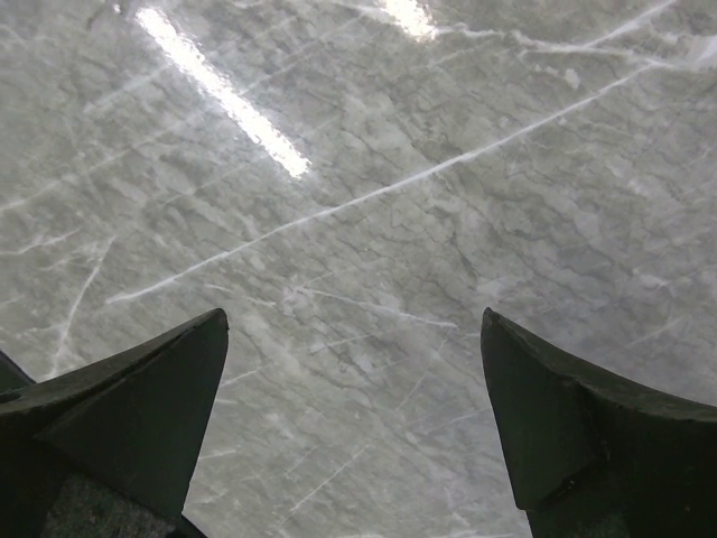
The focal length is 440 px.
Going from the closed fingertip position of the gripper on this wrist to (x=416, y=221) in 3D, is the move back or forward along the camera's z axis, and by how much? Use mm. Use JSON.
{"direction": "forward", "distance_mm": 82}

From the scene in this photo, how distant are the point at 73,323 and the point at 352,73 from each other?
251 millimetres

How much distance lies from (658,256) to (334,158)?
16.8 cm

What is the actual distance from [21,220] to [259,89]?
0.187 metres

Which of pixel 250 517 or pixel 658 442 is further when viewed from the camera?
pixel 250 517

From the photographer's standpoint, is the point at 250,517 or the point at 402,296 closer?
the point at 402,296

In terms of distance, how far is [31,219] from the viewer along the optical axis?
0.280m

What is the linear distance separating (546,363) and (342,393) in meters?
0.193

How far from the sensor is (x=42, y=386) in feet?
0.279

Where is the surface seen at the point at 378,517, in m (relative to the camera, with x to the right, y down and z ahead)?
(0.008, 0.171, 0.298)

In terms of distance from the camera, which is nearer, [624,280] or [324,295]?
[624,280]

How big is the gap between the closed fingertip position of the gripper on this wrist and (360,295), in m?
0.101

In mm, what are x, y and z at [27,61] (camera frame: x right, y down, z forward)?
(-192, -116, 247)

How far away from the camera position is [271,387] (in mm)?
282

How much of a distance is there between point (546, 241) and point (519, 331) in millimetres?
114

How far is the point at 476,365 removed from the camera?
249 millimetres

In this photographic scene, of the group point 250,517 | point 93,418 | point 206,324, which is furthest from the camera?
point 250,517

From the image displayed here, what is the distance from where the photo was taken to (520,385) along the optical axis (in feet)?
0.357

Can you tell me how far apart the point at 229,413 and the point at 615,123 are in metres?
0.280

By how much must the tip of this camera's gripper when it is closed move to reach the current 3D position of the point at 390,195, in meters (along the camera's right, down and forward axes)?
(0.017, -0.055, 0.080)

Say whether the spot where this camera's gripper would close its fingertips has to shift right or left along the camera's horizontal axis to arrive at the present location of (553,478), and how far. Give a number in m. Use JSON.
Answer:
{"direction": "right", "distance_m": 0.044}

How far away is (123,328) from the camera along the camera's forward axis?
29.2cm

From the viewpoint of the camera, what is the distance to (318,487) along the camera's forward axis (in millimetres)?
300

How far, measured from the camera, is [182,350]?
0.372 ft

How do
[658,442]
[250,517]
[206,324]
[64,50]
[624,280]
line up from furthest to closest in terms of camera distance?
[250,517] > [64,50] > [624,280] > [206,324] > [658,442]

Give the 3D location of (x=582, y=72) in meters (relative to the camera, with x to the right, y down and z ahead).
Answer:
(0.096, -0.087, 0.195)

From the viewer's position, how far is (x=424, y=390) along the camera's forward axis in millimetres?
261
